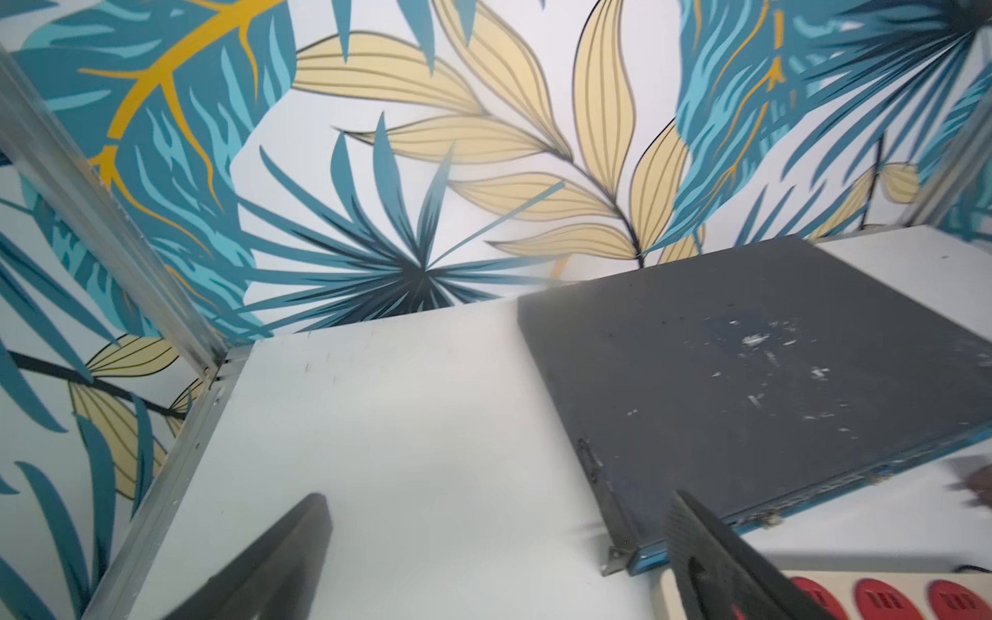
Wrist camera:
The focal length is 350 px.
[INFO] the power strip at <852, 595> forward separation from the fingertips along the approach axis: 0.062 m
[INFO] the power strip at <852, 595> lateral offset from jaws: 0.238 m right
